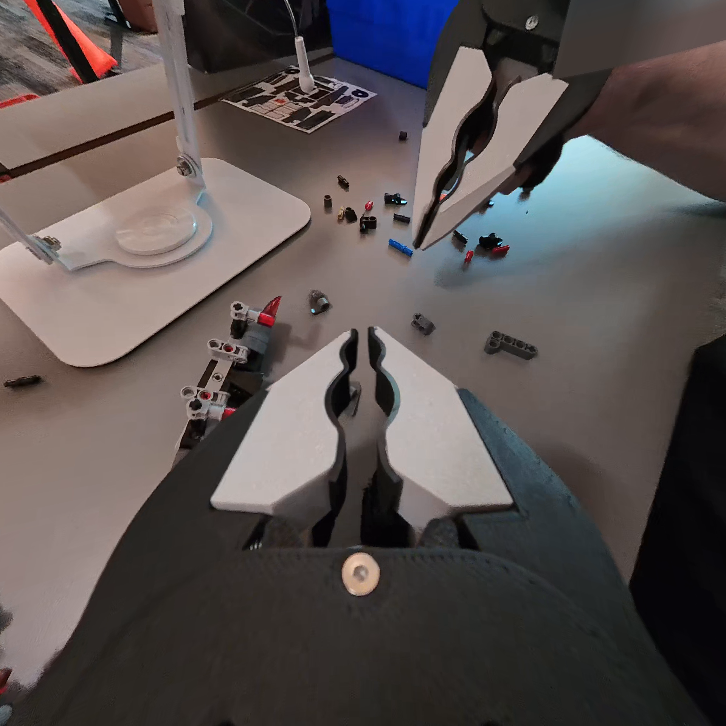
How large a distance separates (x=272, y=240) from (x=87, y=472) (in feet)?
0.669

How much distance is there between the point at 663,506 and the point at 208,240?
360 mm

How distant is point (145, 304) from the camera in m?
0.222

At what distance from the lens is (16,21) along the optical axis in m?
2.816

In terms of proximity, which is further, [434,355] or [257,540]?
[434,355]

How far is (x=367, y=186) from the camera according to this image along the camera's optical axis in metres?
0.314

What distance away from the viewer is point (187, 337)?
0.698 feet

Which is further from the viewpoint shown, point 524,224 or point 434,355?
point 524,224

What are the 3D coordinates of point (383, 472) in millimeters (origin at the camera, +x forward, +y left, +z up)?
(72, -5, -26)

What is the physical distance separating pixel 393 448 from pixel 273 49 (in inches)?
26.48

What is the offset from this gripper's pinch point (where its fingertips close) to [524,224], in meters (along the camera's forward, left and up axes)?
(0.135, -0.152, 0.115)

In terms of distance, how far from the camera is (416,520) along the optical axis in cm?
7.1

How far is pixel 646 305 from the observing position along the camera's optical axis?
0.781ft

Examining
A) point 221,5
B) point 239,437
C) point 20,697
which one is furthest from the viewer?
point 221,5

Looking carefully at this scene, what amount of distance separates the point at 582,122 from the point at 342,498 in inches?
12.04

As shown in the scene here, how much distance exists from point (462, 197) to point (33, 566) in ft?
0.945

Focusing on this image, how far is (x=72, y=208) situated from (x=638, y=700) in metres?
0.432

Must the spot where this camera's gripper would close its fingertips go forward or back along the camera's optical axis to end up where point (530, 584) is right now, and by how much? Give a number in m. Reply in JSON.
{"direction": "back", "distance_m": 0.104}

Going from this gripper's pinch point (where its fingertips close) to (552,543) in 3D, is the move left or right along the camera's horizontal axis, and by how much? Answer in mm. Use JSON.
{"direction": "right", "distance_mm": 35}

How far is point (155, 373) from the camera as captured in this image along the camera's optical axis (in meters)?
0.198

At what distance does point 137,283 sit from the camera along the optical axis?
0.232 m

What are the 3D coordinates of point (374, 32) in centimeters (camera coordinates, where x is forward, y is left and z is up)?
(43.3, -1.7, 47.0)

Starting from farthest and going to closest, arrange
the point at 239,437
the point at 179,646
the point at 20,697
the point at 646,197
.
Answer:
the point at 646,197 > the point at 20,697 > the point at 239,437 > the point at 179,646

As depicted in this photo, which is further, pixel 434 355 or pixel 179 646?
pixel 434 355

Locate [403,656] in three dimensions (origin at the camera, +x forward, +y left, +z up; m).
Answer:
(0.041, -0.005, -0.040)

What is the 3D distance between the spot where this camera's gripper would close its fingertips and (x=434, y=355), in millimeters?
77

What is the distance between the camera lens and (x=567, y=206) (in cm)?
30.3
